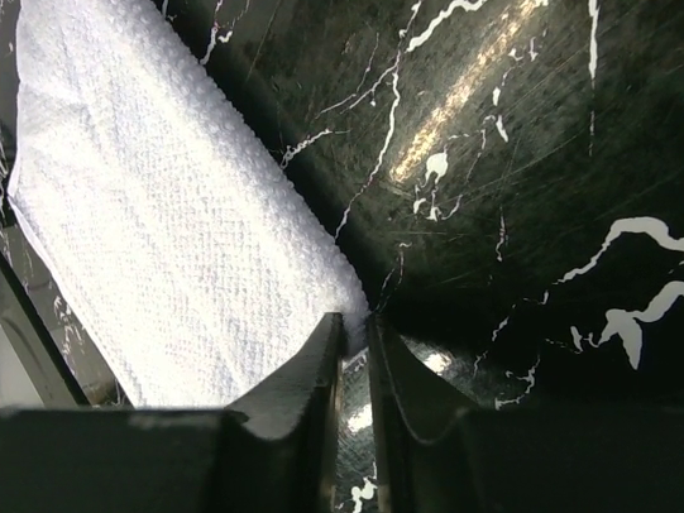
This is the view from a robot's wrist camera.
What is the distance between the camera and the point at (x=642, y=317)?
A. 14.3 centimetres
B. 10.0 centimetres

B. 10.0 centimetres

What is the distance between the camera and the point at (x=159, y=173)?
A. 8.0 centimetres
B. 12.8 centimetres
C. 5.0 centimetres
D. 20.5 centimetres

D. 20.5 centimetres

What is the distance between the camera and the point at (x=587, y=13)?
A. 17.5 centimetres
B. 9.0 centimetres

B. 9.0 centimetres

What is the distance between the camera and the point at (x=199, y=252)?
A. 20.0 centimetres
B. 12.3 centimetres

A. 20.0 centimetres

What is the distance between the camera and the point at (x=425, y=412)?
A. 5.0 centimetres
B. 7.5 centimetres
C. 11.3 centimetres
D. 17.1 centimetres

B. 7.5 centimetres

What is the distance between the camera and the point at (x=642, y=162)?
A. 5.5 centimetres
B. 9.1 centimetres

B. 9.1 centimetres

